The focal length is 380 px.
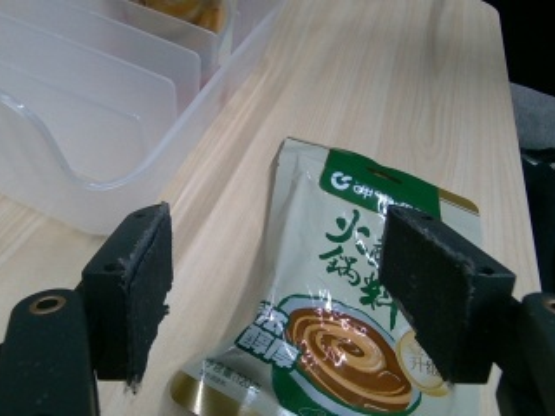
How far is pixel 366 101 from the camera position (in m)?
0.298

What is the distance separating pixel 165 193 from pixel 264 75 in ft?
0.449

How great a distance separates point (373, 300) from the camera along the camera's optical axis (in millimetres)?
185

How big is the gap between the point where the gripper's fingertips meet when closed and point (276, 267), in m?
0.063

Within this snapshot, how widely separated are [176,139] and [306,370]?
0.376ft

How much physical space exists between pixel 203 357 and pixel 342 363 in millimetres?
56

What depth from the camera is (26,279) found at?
0.163 m

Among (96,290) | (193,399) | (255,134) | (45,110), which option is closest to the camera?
(96,290)

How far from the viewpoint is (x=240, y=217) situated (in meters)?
0.209

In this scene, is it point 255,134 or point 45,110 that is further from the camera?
point 255,134

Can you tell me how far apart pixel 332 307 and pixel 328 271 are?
1.9 cm

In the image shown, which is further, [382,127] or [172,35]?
[382,127]

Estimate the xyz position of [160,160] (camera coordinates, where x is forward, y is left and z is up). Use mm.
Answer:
(167, 53, 22)

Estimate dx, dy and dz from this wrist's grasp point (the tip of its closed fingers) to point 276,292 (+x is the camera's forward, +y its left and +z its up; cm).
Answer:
(5.1, 0.0, -2.9)

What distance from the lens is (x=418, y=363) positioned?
0.561 ft

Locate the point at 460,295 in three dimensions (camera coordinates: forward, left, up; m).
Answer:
(0.073, -0.034, -0.016)

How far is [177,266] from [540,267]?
26.1 cm

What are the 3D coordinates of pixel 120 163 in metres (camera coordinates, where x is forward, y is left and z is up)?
(0.178, 0.077, 0.022)

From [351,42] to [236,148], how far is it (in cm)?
18.1

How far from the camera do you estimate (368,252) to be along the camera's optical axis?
0.672 feet

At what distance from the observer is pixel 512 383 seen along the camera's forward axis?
6.8 centimetres

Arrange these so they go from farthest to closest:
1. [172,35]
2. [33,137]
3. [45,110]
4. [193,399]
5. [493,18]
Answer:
[493,18] → [172,35] → [45,110] → [193,399] → [33,137]

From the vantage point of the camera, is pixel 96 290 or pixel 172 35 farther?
pixel 172 35

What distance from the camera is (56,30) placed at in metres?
0.195

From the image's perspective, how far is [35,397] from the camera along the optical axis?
0.044 metres

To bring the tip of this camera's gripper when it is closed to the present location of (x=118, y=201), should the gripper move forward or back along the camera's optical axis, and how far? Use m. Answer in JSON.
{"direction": "forward", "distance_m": 0.041}

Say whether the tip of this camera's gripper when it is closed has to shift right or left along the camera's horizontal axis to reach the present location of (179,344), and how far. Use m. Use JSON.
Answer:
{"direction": "left", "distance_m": 0.043}
